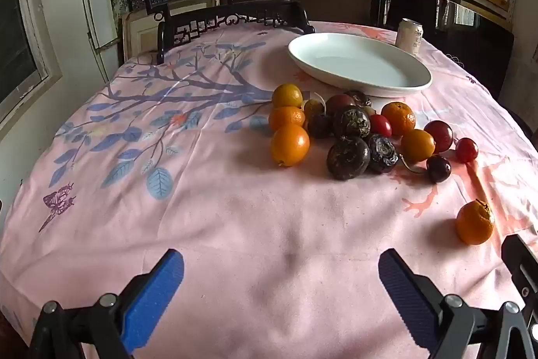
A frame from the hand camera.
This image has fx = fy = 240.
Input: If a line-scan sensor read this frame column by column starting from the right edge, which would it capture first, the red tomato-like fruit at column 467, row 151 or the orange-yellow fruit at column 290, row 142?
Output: the red tomato-like fruit
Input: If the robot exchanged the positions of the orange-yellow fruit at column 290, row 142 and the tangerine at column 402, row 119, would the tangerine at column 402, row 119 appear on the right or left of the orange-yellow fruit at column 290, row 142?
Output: left
